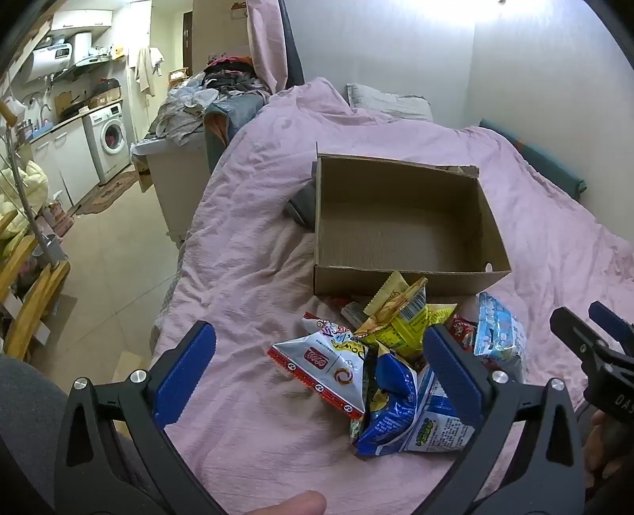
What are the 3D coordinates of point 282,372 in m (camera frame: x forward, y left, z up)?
(0.246, 0.039, -0.130)

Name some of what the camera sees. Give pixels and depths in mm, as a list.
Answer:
- floor (111, 269): 934 mm
- light blue packet (499, 332): 209 mm
- yellow packet (396, 317): 220 mm

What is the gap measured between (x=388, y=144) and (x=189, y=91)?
0.827m

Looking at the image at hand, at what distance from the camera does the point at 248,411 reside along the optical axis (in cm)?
20.4

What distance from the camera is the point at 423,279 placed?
0.704 feet

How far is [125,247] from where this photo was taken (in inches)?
41.72

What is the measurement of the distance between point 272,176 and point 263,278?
0.286m

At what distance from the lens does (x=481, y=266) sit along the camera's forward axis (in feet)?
1.107

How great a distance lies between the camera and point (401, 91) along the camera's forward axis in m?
1.415

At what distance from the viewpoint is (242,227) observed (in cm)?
42.4

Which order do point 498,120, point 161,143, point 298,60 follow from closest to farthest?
point 161,143 < point 298,60 < point 498,120

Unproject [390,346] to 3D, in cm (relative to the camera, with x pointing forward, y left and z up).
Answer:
(21.4, -6.9, -8.8)

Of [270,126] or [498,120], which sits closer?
[270,126]

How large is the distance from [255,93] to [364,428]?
1030 millimetres

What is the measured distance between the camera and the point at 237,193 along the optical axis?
47.2 cm

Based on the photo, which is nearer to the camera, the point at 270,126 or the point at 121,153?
the point at 270,126

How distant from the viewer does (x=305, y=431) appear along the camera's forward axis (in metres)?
0.191

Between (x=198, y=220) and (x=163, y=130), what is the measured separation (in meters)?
0.587
